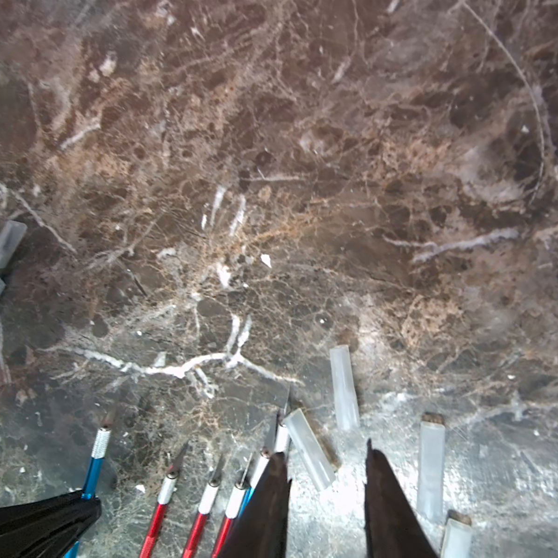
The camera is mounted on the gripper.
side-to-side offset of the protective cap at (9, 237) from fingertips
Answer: Left by 25.1 cm.
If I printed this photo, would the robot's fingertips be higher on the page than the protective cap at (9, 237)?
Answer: No.
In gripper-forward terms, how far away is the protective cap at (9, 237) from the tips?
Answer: ~17.4 cm.
